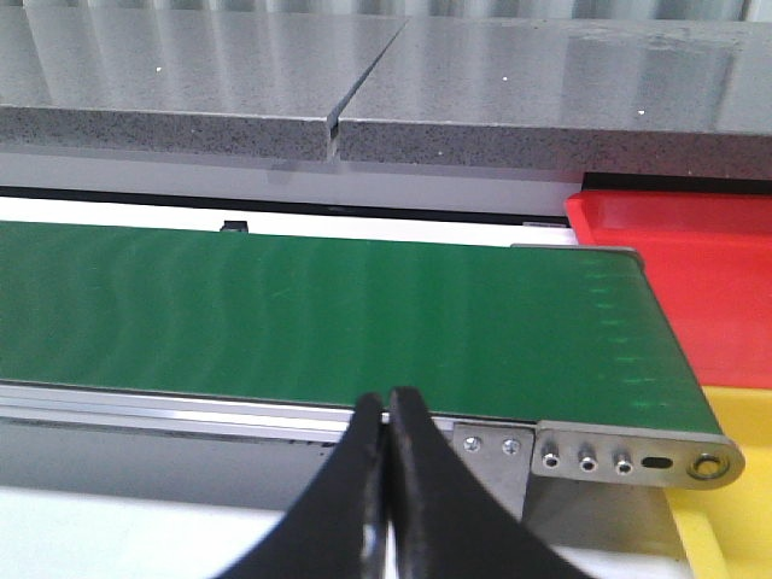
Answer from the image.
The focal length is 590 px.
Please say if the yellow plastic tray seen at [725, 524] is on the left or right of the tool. right
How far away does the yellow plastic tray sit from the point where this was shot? about 28.7 centimetres
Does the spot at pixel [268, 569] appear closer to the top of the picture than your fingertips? no
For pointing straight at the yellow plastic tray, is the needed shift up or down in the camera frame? down
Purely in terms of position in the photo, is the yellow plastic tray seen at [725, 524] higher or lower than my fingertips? lower
